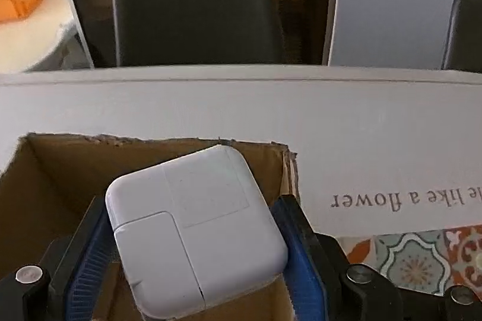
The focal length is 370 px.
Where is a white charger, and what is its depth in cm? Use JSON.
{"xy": [197, 231], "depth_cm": 9.4}
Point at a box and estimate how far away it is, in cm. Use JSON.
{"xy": [46, 196], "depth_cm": 33.7}
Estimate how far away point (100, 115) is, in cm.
54.4
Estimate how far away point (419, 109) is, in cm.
47.7
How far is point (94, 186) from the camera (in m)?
0.347
